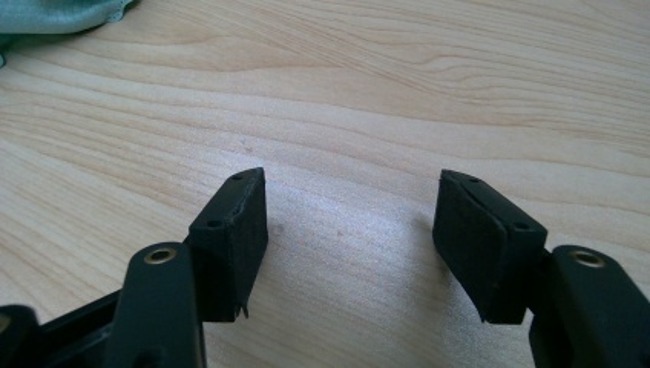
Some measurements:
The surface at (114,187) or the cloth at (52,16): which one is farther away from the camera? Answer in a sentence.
The cloth at (52,16) lies farther out.
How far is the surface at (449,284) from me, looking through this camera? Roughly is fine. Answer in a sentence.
I'd estimate 4 in.
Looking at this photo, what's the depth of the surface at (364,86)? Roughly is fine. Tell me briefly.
Around 6 in.
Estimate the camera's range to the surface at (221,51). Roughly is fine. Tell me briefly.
6 in, roughly.
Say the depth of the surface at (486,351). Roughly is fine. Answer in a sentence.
The camera is 4 in from the surface at (486,351).
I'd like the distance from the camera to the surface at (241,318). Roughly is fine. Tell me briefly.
Depth: 4 in.
